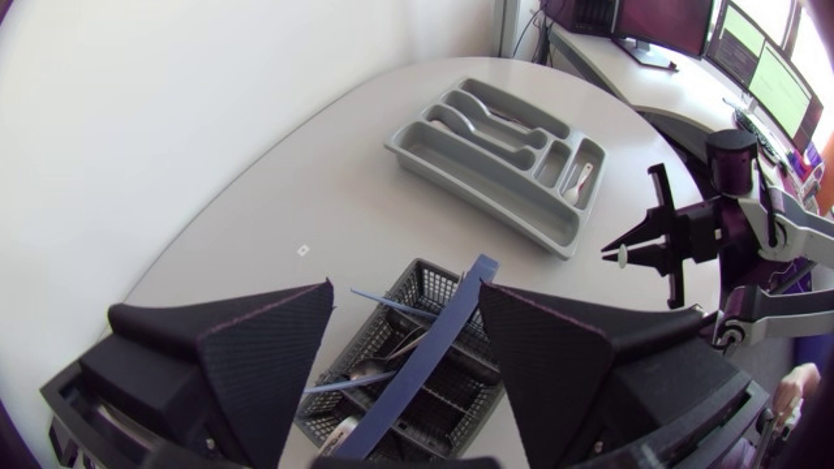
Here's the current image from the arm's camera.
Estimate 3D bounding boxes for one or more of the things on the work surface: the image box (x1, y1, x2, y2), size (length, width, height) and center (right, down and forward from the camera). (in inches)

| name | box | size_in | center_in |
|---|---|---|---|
| grey cutlery tray | [384, 78, 606, 259] | [14.2, 12.1, 2.3] | [6.6, -5.9, 19.8] |

